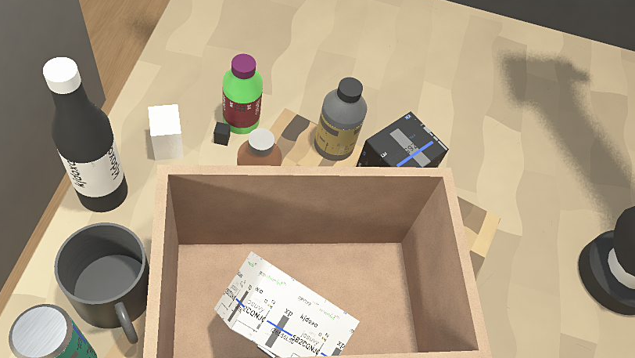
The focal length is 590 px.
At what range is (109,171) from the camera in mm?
661

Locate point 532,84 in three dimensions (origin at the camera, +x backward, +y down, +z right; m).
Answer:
(-0.934, -0.150, 0.339)

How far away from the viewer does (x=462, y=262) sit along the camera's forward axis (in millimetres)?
564

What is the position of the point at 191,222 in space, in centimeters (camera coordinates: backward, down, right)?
(-66.2, 4.9, -14.2)

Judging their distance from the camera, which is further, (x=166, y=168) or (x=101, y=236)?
(x=101, y=236)

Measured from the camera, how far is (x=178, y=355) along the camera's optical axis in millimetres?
645

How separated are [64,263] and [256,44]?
0.441 metres

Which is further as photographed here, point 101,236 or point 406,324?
point 406,324

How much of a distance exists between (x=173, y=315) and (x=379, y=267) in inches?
10.06

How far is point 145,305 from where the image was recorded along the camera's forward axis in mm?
659

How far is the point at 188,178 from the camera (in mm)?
578

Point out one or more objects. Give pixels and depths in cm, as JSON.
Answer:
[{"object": "bottle", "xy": [242, 95], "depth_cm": 73.8}, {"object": "box", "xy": [283, 312], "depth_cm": 57.5}, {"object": "block", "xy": [221, 133], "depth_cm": 77.4}]

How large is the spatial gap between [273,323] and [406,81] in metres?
0.472

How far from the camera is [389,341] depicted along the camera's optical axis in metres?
0.686

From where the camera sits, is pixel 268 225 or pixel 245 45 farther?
pixel 245 45

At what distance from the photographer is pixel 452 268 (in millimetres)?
585

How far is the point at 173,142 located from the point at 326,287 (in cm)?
26.4

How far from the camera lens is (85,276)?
2.210 feet
